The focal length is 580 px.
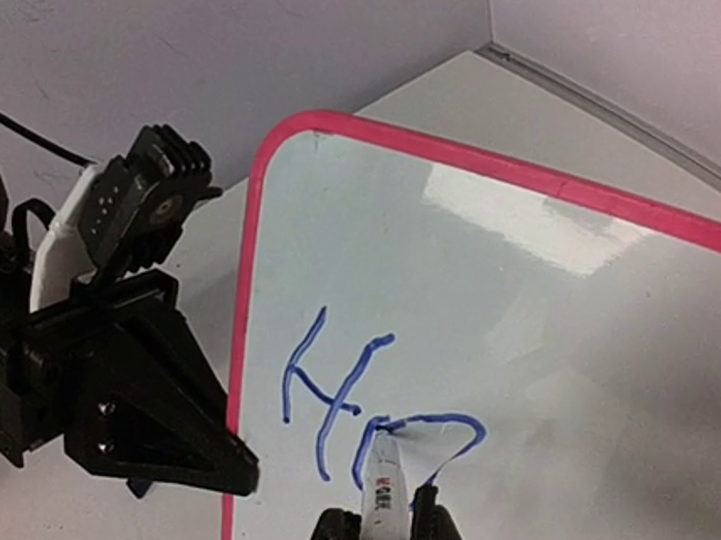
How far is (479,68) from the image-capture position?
616mm

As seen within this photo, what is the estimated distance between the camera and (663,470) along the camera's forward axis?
12.8 centimetres

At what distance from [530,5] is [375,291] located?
539 millimetres

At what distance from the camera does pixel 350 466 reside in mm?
181

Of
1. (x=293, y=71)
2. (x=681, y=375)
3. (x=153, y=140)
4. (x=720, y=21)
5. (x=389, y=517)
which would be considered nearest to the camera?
(x=389, y=517)

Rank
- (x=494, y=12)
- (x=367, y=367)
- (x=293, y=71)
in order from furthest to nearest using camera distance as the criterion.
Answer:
(x=494, y=12)
(x=293, y=71)
(x=367, y=367)

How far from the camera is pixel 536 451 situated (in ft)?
0.482

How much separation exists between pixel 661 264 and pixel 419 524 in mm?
79

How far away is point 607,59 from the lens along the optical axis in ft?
1.718

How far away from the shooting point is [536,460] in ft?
0.484

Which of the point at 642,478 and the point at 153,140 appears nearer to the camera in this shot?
the point at 642,478

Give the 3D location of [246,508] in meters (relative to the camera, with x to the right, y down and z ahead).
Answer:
(-0.046, 0.095, 0.216)

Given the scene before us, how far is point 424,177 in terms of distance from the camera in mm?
145

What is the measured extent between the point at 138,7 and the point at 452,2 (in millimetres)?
348

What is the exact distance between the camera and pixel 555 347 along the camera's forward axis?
138 millimetres

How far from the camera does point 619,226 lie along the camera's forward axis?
0.401ft

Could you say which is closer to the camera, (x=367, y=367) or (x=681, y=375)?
(x=681, y=375)

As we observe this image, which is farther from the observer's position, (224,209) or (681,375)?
(224,209)

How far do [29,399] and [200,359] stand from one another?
0.236 ft

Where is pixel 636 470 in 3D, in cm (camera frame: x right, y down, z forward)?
(7.0, 5.2, 13.2)

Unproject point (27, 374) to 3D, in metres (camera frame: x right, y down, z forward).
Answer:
(-0.125, 0.040, 0.192)

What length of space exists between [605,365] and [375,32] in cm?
52.3
